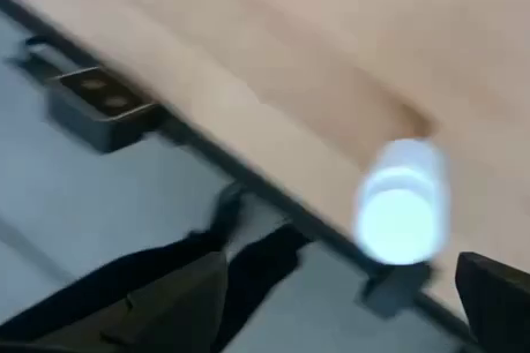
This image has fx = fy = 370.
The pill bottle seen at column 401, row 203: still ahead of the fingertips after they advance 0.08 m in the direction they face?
No
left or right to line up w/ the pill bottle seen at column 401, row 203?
It's right for the pill bottle seen at column 401, row 203.
